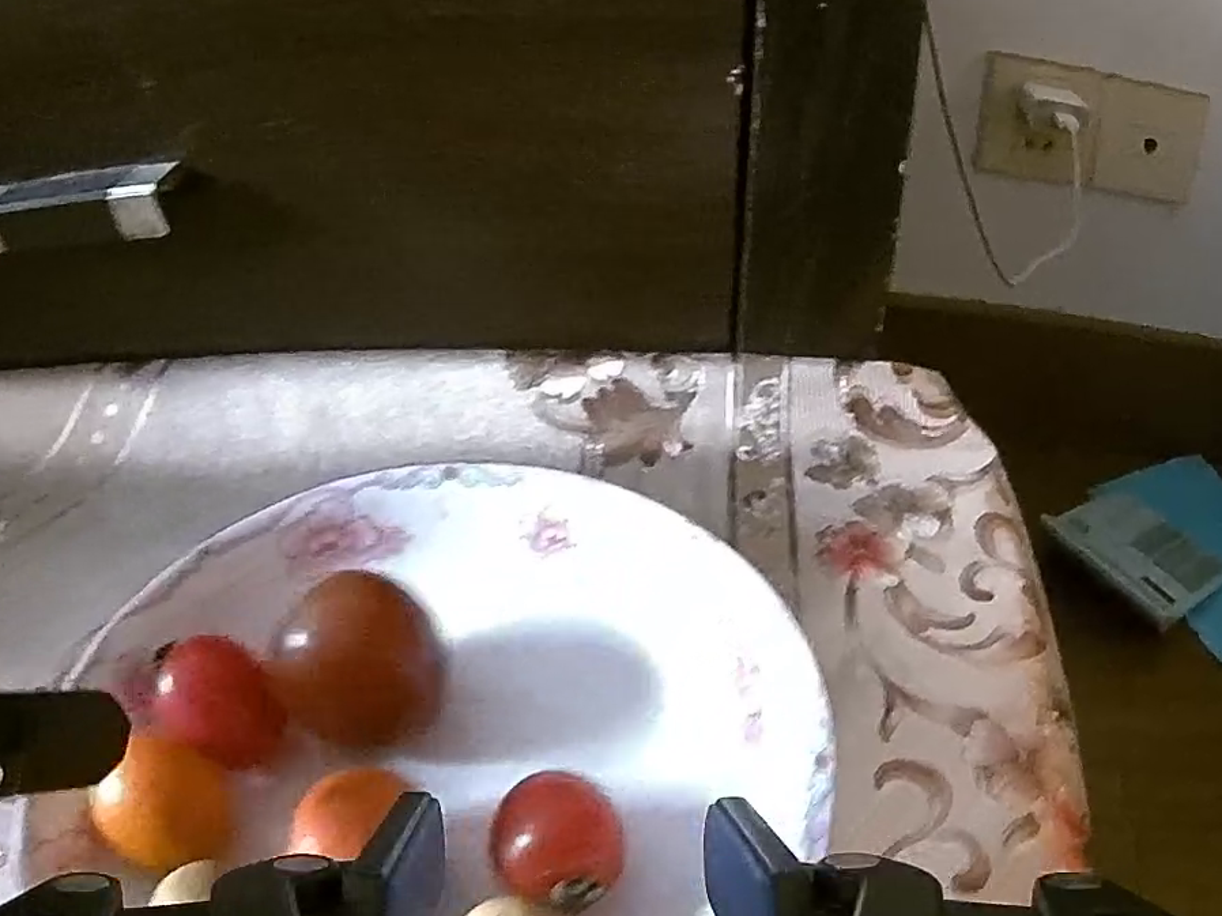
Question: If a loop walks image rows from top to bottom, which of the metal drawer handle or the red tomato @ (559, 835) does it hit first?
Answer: the metal drawer handle

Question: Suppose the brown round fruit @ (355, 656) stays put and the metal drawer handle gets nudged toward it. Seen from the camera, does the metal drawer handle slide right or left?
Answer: right

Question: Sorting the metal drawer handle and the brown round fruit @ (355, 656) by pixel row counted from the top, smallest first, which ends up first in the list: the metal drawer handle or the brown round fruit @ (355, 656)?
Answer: the metal drawer handle

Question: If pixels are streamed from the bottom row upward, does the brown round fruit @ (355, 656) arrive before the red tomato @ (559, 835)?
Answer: no

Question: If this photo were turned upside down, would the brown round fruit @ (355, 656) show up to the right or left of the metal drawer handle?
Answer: left

